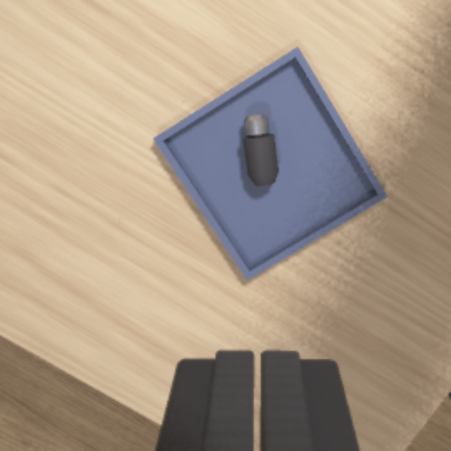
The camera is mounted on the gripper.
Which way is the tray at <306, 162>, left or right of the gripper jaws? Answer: right
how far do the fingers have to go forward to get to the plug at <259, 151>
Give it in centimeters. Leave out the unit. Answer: 22.6
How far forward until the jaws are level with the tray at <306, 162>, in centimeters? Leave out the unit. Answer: 24.6
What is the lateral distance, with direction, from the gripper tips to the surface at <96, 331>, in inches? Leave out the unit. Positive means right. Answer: -4.5
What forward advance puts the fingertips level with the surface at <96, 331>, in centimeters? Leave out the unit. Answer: 24.2
